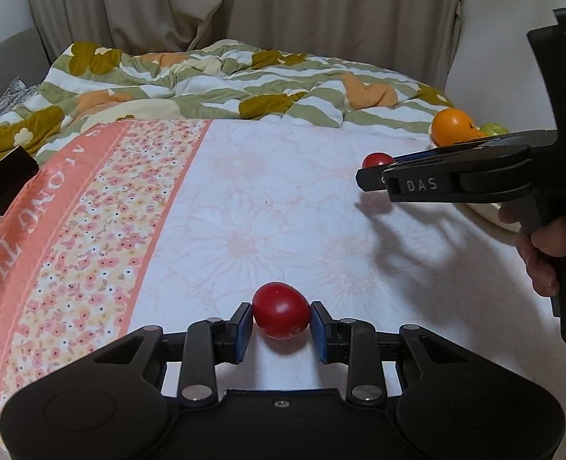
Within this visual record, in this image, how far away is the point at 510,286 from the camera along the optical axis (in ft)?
0.666

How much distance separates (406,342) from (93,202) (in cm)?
27.9

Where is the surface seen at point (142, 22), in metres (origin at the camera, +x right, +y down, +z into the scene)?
(-0.638, -0.966, 0.958)

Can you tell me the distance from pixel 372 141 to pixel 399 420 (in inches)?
12.87

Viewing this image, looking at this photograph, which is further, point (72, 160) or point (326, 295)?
point (72, 160)

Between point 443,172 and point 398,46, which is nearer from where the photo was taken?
point 443,172

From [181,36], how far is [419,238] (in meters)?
1.393

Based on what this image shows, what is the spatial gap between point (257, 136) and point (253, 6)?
3.881ft

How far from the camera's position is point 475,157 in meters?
0.108

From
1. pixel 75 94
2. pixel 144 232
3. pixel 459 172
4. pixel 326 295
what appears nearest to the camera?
pixel 459 172

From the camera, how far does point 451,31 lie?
0.942 m

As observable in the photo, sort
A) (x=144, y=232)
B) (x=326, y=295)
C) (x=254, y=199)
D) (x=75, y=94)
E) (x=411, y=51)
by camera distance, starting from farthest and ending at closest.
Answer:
(x=411, y=51), (x=75, y=94), (x=254, y=199), (x=144, y=232), (x=326, y=295)

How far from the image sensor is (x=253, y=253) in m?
0.212

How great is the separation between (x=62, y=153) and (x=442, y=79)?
59.84 inches

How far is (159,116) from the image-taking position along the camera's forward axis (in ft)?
2.176

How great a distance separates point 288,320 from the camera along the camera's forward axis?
13.8 cm

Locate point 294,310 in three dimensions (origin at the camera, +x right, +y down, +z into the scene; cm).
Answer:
(0.5, 4.0, 14.0)

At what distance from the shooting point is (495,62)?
75.2 centimetres

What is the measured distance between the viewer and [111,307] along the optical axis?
0.173 m

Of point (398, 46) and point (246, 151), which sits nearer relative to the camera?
point (246, 151)

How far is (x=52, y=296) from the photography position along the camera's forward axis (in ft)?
0.561

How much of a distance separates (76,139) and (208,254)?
0.895 ft

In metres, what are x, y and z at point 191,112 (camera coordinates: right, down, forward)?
(-0.237, -0.308, 0.687)
